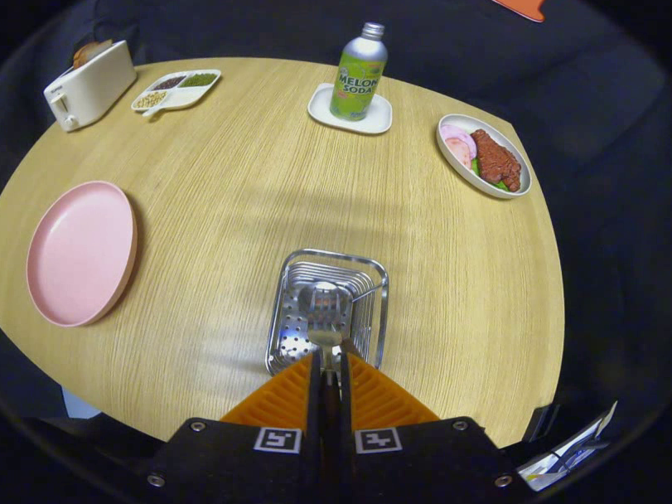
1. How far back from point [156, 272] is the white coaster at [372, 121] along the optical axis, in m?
0.141 m
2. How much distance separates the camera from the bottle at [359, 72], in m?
0.288 m
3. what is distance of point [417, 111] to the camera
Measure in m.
0.439 m
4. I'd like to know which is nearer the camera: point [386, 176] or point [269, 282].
point [269, 282]
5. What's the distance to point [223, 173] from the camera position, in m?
0.322 m
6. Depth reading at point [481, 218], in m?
0.359 m
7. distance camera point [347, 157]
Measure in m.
0.363 m
